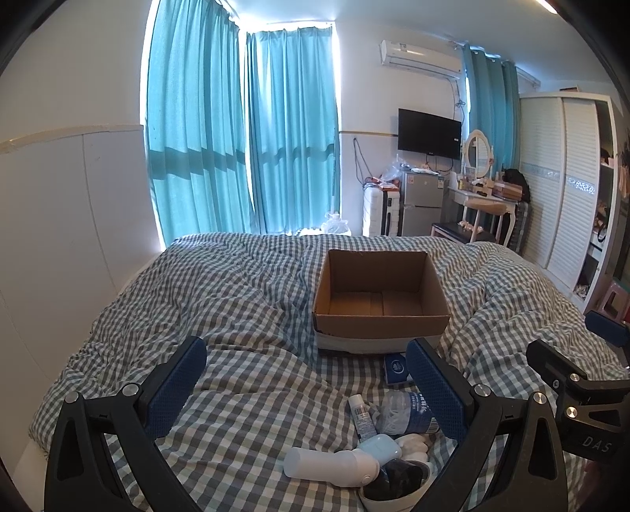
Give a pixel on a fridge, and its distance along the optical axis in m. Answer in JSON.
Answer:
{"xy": [419, 203], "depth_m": 1.943}

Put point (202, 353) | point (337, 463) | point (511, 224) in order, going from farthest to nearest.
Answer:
point (511, 224) → point (337, 463) → point (202, 353)

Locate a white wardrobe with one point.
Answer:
(563, 181)

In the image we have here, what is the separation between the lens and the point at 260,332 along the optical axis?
0.373 meters

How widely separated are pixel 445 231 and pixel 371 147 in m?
1.116

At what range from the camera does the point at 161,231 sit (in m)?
0.980

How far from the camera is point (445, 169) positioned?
2.096 metres

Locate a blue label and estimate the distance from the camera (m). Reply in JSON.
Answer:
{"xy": [409, 412], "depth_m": 0.244}

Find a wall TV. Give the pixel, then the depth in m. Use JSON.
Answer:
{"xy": [428, 133], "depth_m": 1.906}

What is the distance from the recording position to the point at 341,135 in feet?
6.876

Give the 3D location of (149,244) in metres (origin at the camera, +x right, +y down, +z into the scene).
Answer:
(-0.630, -0.101, 0.825)

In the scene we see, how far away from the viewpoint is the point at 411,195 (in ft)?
6.307

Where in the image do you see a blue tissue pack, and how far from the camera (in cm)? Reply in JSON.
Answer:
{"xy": [395, 368], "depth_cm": 35.4}

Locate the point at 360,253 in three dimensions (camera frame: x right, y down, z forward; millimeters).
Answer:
(114, -34, 492)

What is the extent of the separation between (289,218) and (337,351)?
2.304 meters

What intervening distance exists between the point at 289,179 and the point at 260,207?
0.427m

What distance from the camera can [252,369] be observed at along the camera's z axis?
0.963ft

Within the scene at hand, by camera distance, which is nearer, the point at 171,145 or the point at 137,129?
the point at 137,129

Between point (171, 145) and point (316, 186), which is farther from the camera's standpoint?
point (316, 186)

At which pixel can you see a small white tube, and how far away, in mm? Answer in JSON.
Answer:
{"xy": [362, 415], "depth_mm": 276}

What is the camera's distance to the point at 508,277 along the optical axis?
18.46 inches

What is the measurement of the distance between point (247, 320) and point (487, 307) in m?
0.492

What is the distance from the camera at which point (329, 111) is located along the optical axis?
206.1cm
